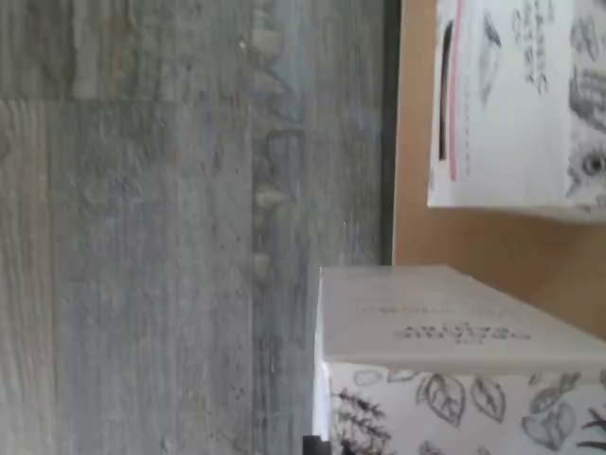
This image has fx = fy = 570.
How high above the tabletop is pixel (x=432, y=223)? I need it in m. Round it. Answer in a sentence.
Pixel (x=432, y=223) is 0.00 metres above the tabletop.
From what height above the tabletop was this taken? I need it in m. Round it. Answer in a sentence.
The lens's height over the tabletop is 0.35 metres.
